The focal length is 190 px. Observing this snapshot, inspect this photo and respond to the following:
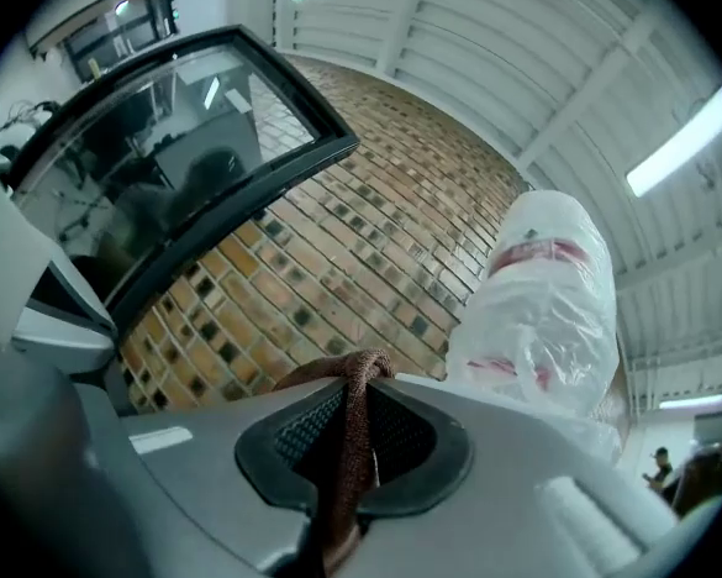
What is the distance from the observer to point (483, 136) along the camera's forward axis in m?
1.024

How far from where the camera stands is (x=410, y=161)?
682 mm

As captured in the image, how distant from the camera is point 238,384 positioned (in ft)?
1.155

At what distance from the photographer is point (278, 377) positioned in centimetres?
37.8

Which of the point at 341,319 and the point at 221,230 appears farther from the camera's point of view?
the point at 341,319

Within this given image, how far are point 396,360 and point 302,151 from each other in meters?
0.466

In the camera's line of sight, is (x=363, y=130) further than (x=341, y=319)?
Yes

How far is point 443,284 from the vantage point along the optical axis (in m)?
0.541

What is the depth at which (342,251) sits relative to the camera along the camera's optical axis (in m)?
0.497

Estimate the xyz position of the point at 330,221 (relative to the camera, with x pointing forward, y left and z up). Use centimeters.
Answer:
(51.4, 8.9, 19.4)

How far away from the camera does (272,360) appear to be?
15.18 inches

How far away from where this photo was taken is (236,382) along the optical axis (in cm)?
35.2

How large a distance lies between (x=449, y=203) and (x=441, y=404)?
2.529 feet

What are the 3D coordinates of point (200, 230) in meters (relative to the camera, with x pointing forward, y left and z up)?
(0.150, 0.163, 0.059)

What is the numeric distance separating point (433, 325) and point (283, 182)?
0.481 meters

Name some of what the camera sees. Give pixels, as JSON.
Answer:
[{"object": "brown cloth", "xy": [349, 451]}]

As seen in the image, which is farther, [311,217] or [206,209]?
[311,217]

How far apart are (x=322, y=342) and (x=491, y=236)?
29.73 inches
